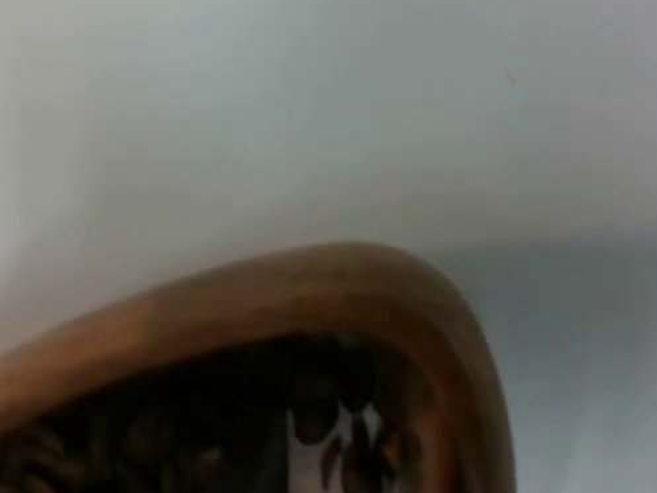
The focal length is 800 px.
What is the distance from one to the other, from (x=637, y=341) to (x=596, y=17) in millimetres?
52

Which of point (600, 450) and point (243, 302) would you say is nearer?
point (243, 302)

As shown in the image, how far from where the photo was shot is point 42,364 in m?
0.119

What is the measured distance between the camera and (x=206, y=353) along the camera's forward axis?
11.7 cm

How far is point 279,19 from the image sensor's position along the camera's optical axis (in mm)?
127

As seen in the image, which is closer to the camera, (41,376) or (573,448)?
(41,376)

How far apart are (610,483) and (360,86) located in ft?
0.260

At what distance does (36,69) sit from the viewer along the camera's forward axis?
12.9cm

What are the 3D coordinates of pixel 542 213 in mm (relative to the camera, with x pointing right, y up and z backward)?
(34, 5, -132)

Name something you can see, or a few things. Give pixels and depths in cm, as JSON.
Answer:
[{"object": "coffee beans", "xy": [336, 439], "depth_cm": 13.4}]

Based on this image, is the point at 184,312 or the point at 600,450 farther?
the point at 600,450

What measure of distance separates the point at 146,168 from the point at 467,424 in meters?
0.065

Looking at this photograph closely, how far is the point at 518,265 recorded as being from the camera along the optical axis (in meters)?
0.133

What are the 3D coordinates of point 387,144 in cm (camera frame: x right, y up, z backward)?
(1.0, 1.6, -13.0)

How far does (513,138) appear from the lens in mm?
129

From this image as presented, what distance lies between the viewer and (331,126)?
0.426ft

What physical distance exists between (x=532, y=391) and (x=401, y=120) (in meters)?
0.051

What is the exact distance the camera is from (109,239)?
134 mm
